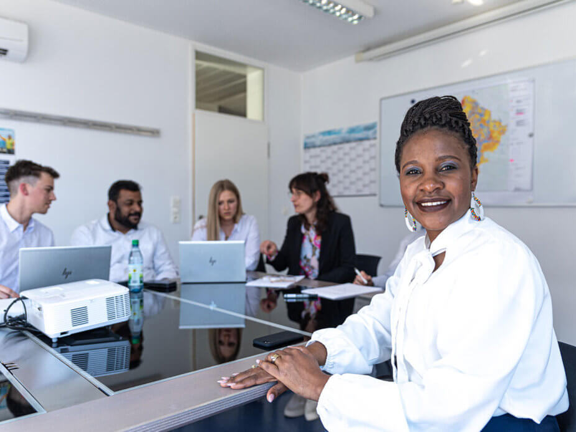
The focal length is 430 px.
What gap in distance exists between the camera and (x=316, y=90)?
194 inches

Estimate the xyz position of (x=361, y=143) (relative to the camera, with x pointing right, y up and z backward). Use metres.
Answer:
(0.75, 0.74, -4.44)

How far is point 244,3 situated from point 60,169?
1926 millimetres

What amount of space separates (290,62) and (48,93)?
2423 millimetres

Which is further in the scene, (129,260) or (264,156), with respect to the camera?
(264,156)

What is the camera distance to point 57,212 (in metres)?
3.42

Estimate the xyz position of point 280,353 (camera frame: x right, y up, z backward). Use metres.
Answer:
(-0.02, -0.33, -1.04)

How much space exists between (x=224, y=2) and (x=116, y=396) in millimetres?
3143

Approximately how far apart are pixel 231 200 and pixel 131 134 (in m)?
1.15

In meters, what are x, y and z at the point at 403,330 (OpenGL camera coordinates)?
(0.26, -0.26, -0.98)

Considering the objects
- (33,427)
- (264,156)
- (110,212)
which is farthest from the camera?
(264,156)

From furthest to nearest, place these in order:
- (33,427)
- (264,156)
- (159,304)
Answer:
(264,156), (159,304), (33,427)

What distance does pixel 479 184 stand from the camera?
3591mm

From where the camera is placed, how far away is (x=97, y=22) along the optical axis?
358 cm

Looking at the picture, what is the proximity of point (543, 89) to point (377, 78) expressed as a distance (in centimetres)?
156

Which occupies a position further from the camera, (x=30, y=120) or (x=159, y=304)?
(x=30, y=120)

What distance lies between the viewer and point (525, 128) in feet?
10.7

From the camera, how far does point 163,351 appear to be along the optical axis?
1.25m

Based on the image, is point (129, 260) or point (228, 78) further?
point (228, 78)

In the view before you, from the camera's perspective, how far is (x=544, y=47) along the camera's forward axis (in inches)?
125

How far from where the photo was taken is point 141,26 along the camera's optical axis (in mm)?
3835

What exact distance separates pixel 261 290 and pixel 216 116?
2.63m

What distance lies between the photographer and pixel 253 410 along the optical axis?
4.93 ft
